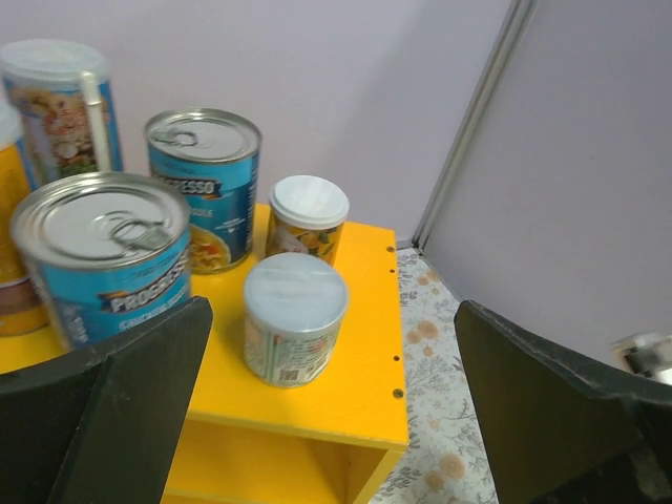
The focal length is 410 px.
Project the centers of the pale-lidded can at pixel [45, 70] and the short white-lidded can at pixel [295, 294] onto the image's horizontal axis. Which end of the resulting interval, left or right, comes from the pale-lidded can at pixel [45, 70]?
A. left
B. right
A
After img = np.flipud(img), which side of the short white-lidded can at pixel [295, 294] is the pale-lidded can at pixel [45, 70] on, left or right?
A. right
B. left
B
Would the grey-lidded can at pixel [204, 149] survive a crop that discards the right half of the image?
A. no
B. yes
B
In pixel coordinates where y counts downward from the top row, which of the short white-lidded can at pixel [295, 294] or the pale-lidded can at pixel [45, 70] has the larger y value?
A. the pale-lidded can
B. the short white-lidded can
B
